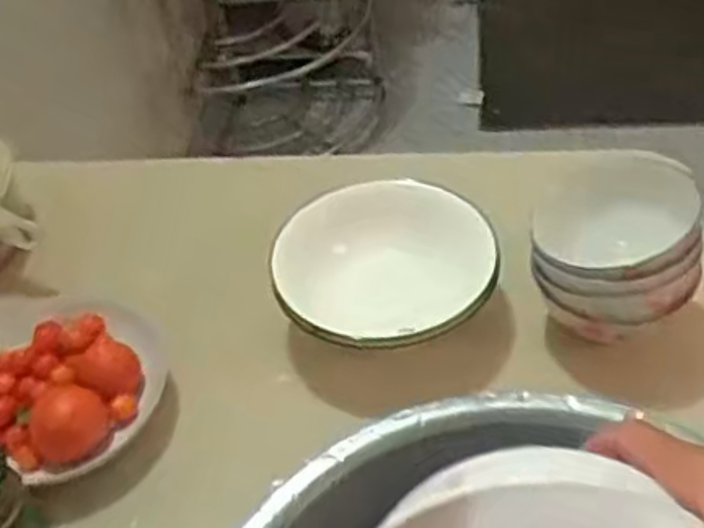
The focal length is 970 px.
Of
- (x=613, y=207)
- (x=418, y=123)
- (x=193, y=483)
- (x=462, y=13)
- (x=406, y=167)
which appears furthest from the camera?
(x=462, y=13)

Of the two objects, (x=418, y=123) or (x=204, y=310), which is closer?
(x=204, y=310)

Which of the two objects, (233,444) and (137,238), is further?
(137,238)

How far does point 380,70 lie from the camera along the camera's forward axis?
6.153ft

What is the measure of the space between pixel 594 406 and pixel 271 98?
130.5 centimetres

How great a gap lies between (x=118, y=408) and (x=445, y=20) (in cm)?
148.4

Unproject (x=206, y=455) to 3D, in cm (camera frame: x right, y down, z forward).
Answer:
(-12.1, 15.9, 81.3)

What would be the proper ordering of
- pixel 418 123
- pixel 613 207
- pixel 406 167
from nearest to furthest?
pixel 613 207 < pixel 406 167 < pixel 418 123

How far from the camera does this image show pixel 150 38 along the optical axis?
1.509 meters

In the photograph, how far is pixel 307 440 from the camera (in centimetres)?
83.5

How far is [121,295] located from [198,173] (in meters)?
0.140

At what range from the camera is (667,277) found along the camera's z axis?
2.168 ft

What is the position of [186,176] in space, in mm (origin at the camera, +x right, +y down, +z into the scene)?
(-162, -85, 957)

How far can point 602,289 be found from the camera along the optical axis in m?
0.666

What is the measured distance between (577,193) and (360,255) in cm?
17.5

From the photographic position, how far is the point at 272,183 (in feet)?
3.172

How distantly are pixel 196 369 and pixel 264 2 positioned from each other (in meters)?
1.083

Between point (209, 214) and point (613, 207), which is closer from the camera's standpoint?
point (613, 207)

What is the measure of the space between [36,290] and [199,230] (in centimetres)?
18.2

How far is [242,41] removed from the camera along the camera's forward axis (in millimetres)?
1728

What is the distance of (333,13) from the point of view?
5.876 feet

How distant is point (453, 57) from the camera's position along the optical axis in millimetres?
1955

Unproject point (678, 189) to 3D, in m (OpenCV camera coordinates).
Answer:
(0.240, -0.055, 0.705)
